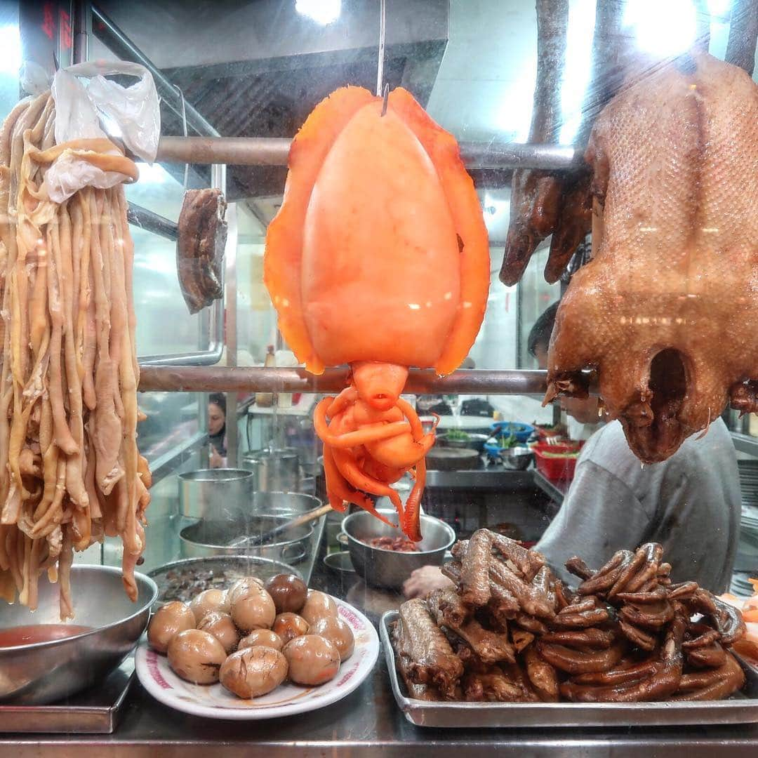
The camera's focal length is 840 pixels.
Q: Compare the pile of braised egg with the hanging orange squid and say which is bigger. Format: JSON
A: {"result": "hanging orange squid"}
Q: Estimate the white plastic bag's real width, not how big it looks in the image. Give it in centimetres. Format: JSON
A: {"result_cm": 10.8}
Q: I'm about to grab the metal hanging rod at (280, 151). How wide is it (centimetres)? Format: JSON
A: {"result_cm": 2.3}
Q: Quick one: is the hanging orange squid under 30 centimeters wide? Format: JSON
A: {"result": true}
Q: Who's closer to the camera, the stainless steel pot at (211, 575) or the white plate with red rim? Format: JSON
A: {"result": "white plate with red rim"}
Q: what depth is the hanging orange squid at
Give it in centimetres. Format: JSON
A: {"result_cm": 68.7}
